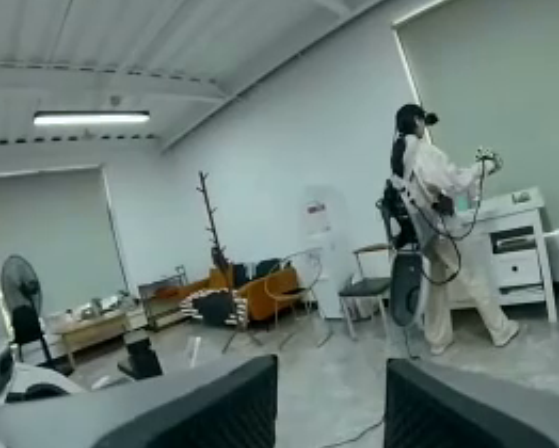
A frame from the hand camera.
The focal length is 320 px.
> If I'm looking through this camera, how far away is pixel column 48, row 321?
A. 10.9 metres
B. 3.8 metres
C. 6.4 metres
D. 18.5 metres
B
> Let me know the depth of pixel column 195, row 39.
A. 2.6 metres
B. 1.2 metres
A
> From where the camera stands, is pixel column 105, row 299 or pixel column 532, row 62 closer?
A. pixel column 105, row 299
B. pixel column 532, row 62
B
> camera to pixel column 105, row 195 distance pls
A. 1.5 metres
B. 4.5 metres
C. 0.9 metres
D. 2.6 metres
B
> When you look at this picture and think about how far things are from the camera, which would you say is nearer, pixel column 306, row 216 or pixel column 361, row 355?
A. pixel column 361, row 355
B. pixel column 306, row 216
A
